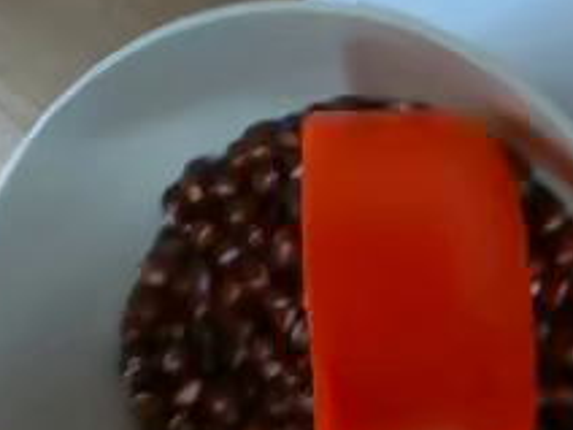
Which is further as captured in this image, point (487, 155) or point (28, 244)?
point (28, 244)

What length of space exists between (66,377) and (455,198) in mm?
84

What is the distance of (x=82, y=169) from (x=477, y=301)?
0.072 meters

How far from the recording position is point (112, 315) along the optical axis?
0.566 feet

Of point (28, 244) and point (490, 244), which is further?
point (28, 244)

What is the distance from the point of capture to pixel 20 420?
0.520 ft

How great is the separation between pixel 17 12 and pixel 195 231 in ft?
0.392

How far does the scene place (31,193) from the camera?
0.493 feet

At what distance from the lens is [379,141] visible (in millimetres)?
126

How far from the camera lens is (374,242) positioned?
12.0 cm

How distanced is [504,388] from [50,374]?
0.086m

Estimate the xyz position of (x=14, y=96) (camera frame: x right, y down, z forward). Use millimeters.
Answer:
(-75, -33, 254)

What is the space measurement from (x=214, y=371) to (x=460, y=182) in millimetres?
69

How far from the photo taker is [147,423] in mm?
174

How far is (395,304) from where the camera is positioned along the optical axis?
0.118m

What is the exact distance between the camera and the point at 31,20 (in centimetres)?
25.1

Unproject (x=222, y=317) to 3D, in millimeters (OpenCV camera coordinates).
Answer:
(-12, 20, 167)

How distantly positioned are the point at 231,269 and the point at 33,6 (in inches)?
4.87

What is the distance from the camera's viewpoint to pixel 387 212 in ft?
0.400

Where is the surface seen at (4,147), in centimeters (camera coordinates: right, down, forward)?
(-7.9, -1.9, 25.7)
